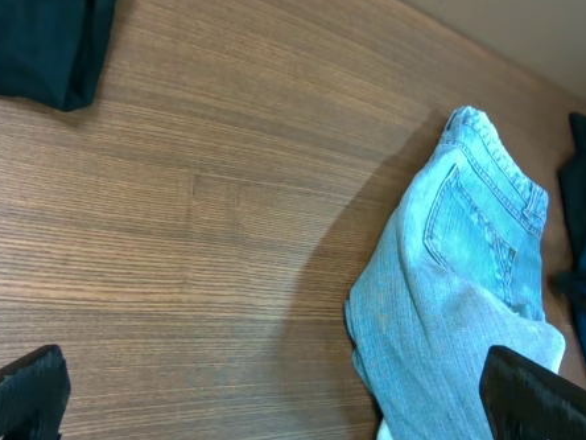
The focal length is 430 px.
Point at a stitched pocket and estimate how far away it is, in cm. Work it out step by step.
Location: (466, 245)
Edges: (436, 199), (508, 303)
Size in the image = √((508 - 436)² + (303 - 199)²) = 126 px
True size ≈ 12.3 cm
Distance = focal length × true size / size in the image = 430 × 12.3 / 126 = 42.0 cm
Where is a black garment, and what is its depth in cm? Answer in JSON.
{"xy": [577, 173], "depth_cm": 61.8}
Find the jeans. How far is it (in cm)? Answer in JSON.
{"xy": [442, 301], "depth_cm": 30.4}
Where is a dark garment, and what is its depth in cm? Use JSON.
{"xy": [3, 35], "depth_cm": 23.2}
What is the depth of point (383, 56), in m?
0.47
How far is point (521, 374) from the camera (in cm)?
8.0
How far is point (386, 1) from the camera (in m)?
0.50
